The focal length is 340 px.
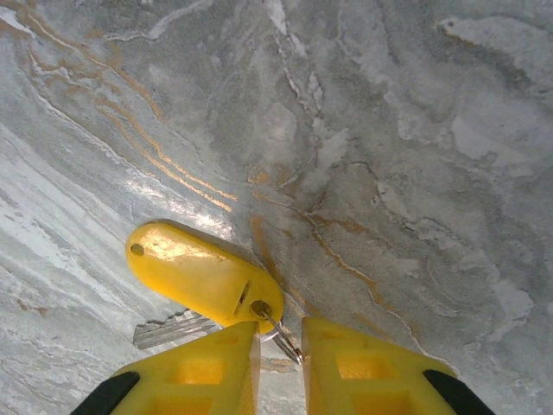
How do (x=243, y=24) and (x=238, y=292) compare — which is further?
(x=238, y=292)

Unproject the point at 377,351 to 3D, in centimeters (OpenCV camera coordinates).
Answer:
(2.1, 3.0, 7.1)

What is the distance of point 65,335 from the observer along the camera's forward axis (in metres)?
0.119

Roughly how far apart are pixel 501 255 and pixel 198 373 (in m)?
0.077

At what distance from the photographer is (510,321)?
0.088m

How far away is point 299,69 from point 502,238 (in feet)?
0.204

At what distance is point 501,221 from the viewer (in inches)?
3.11

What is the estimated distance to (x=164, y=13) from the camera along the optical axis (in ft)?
0.247

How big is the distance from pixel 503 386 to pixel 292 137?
0.092 meters

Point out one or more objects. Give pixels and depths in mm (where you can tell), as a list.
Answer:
- yellow-headed tag (194,272): 96 mm
- small split ring (281,337)
- silver key (168,328): 109 mm

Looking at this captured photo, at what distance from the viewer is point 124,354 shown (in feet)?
0.384

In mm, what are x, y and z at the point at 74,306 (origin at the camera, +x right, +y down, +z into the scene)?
(-69, 33, 113)

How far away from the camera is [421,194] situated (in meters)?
0.080

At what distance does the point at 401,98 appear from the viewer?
2.88 inches

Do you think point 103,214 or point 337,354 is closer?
point 337,354

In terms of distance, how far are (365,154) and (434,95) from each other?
0.062ft

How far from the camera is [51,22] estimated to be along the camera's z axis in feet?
0.264
